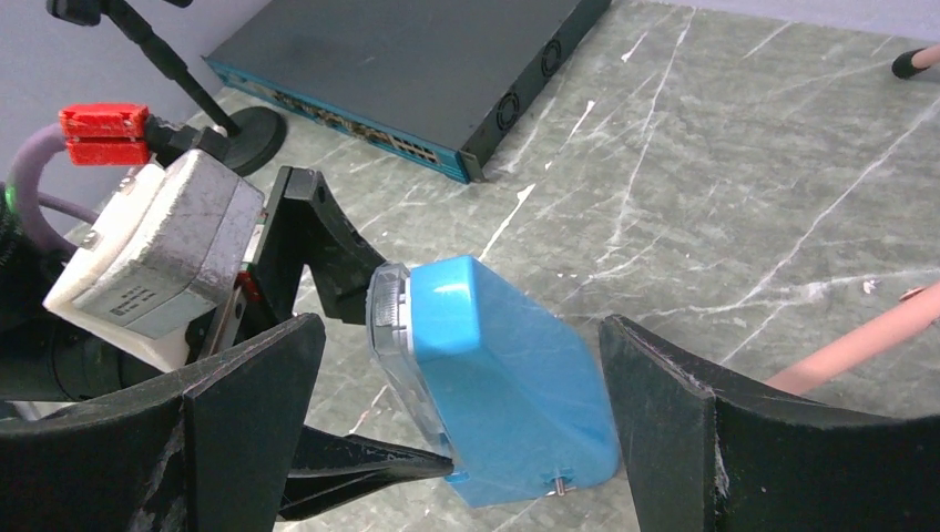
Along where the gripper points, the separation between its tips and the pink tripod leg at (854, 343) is 30 mm.
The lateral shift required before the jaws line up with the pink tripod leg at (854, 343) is 174 mm to the right.
